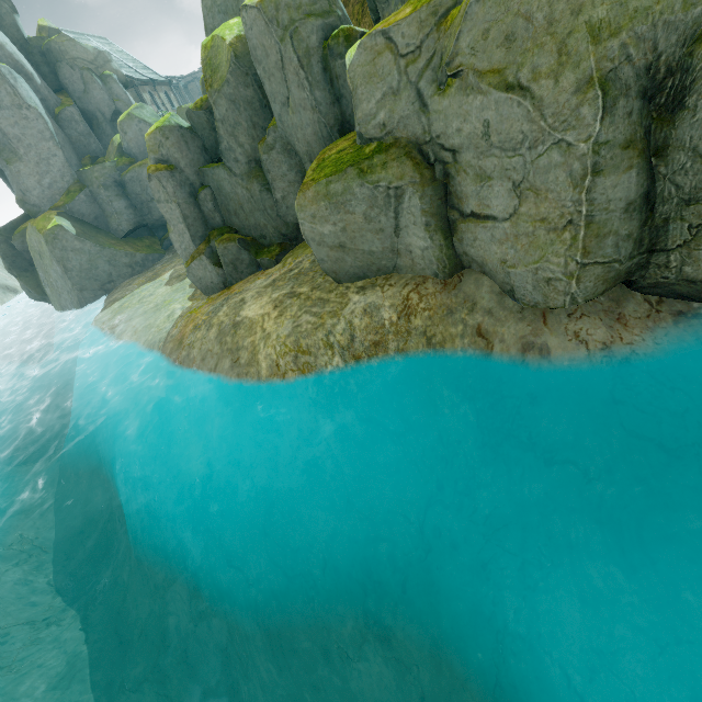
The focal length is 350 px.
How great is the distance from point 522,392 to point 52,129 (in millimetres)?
33467

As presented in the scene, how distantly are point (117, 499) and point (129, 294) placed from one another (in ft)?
40.0

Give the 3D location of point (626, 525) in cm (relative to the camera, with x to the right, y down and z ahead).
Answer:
(422, 268, 537)

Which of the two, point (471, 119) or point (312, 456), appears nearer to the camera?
point (471, 119)

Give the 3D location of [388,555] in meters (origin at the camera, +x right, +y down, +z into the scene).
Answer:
(0.84, 4.53, 7.78)

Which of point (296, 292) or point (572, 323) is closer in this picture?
point (572, 323)

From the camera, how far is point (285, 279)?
1105cm

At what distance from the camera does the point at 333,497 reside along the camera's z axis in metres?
8.26

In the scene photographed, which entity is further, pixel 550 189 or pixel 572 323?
pixel 572 323

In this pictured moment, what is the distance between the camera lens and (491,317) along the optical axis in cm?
695

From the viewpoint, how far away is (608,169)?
15.3 feet

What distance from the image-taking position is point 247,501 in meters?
8.90

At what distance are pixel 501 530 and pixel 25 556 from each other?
19.3 metres

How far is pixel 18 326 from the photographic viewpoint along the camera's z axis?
43750mm

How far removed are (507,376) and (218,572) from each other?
28.0 feet

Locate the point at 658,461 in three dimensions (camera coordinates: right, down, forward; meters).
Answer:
(4.76, 1.70, 5.43)

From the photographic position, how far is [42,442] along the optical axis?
22.5m

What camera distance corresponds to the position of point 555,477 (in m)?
6.16

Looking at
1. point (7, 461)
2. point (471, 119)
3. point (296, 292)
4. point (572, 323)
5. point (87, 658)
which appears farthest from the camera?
point (7, 461)

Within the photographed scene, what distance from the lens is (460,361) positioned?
7.33 metres

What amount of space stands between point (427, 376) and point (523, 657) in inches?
195

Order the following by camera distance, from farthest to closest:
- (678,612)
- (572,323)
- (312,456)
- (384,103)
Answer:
(312,456), (384,103), (572,323), (678,612)

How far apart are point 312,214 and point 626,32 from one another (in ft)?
18.9
